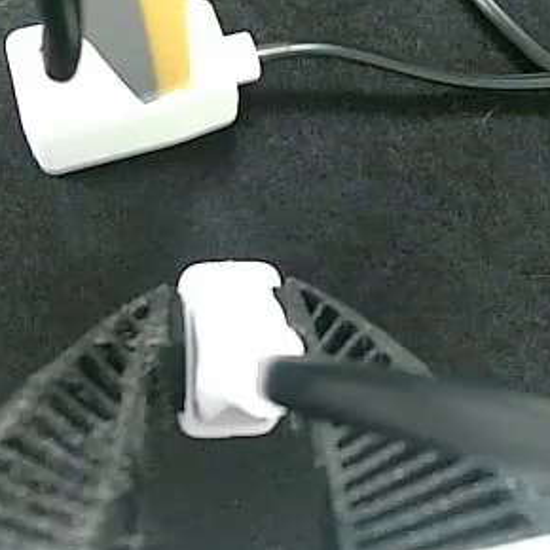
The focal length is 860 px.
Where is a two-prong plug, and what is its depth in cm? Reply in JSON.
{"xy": [222, 378], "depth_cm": 11.8}
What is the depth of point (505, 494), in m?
0.09
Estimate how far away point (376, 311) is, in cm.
19.9
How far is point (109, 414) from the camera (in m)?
0.10
